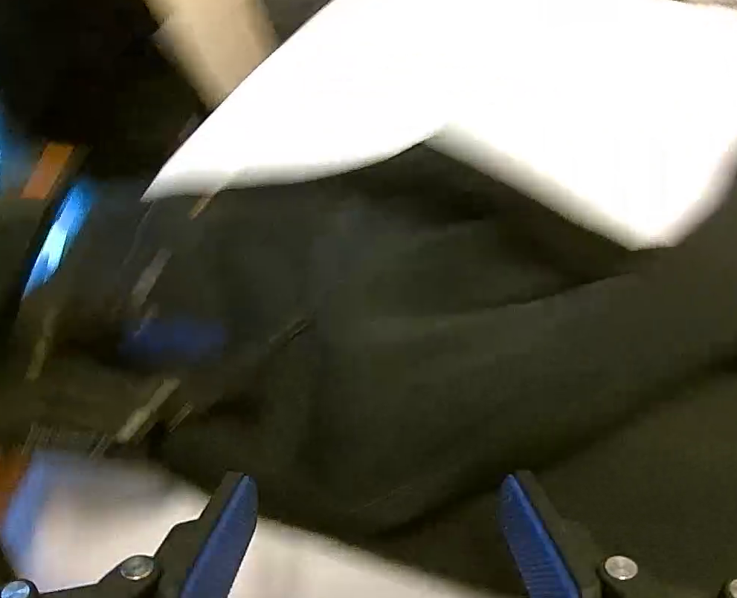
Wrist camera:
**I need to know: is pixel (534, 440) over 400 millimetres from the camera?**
No.

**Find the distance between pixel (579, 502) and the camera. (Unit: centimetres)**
About 14.1 centimetres from the camera.

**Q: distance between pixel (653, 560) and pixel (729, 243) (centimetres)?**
They're about 18.6 centimetres apart.

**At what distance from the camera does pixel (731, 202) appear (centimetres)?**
The camera is 22.5 centimetres from pixel (731, 202).

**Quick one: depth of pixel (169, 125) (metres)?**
It's roughly 1.231 metres from the lens.

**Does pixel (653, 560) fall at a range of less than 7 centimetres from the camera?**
No.

